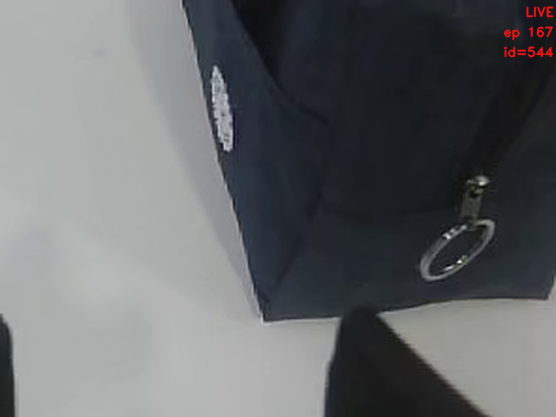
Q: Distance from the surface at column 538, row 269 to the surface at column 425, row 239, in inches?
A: 2.5 inches
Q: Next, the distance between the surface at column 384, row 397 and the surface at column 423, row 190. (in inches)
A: Somewhere around 8.3 inches.
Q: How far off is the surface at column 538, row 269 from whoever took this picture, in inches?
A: It's roughly 14.4 inches from the lens.
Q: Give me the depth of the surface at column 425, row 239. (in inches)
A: It's about 12.8 inches away.
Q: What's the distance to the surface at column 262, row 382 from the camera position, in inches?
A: Estimated at 14.3 inches.
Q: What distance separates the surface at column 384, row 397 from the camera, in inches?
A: I'd say 3.8 inches.
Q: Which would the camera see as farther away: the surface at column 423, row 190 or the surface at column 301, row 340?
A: The surface at column 301, row 340 is further.
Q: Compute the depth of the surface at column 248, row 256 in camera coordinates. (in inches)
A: Estimated at 14.6 inches.
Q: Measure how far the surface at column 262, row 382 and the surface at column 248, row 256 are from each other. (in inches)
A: The distance is about 1.9 inches.
